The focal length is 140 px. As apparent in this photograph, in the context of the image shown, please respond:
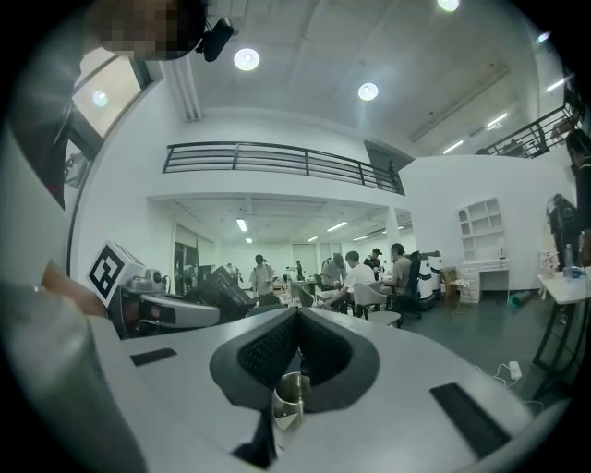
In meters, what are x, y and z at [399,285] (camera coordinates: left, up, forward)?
(-1.843, -0.864, 2.123)

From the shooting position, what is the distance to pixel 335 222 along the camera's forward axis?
5.08 m

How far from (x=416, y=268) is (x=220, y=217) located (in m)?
5.20

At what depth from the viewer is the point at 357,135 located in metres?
4.10

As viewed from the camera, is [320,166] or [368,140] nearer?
[320,166]

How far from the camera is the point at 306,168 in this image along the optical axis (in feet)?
10.10

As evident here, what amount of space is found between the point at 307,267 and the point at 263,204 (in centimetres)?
432.4

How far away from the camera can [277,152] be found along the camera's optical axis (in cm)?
302.5

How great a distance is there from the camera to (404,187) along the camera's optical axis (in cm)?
382.5

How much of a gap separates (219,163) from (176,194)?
1133 mm

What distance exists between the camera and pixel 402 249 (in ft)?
7.53

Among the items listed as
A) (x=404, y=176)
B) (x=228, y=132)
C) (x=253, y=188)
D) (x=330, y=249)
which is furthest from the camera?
(x=330, y=249)

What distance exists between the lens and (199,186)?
2.34m

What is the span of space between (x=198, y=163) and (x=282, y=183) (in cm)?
205.8

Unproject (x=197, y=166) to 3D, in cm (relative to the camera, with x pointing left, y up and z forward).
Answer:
(230.7, 164.7, 261.5)

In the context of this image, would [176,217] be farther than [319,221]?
No

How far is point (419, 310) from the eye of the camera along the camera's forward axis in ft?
6.64
